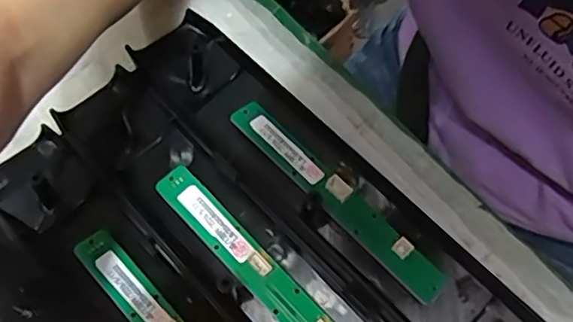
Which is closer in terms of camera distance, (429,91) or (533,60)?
(533,60)

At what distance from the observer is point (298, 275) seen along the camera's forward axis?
29.3 centimetres

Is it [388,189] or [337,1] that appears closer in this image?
[388,189]

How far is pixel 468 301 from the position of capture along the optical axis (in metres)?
0.282

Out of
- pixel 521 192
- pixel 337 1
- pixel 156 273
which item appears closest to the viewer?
pixel 156 273

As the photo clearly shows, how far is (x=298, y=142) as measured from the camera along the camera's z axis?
1.016 feet

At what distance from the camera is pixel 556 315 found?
0.283 m

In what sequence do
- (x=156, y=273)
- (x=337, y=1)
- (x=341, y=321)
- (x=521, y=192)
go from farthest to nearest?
(x=337, y=1) > (x=521, y=192) > (x=156, y=273) > (x=341, y=321)

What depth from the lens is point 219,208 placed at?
0.987 ft

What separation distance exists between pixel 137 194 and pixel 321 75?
0.402 ft

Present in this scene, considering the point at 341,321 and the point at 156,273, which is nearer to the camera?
the point at 341,321

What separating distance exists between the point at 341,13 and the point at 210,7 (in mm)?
675

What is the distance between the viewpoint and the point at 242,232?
0.297 meters

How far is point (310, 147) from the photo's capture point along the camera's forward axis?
0.308m

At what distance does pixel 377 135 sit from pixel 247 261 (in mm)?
99

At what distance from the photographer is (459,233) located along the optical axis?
0.981 feet

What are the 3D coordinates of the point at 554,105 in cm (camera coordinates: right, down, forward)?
(14.4, -3.0, 31.1)

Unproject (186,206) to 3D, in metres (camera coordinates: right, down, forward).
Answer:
(-0.052, 0.024, 0.302)

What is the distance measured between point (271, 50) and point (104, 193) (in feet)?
0.408

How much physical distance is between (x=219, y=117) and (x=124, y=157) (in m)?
0.056

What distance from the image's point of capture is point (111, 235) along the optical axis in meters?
0.311

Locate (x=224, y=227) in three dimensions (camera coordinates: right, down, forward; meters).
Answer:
(-0.032, 0.034, 0.297)

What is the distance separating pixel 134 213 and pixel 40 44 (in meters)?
0.145
